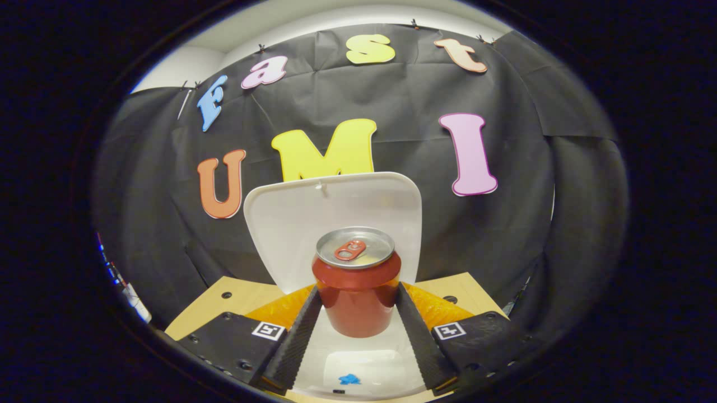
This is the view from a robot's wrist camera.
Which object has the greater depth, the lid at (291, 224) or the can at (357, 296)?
lid
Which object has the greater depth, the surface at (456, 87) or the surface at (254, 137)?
surface at (254, 137)
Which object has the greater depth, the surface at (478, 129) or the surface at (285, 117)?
surface at (285, 117)
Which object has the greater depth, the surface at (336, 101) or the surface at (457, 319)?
surface at (336, 101)
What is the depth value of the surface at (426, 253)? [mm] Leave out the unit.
564
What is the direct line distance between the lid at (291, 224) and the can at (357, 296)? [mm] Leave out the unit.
121
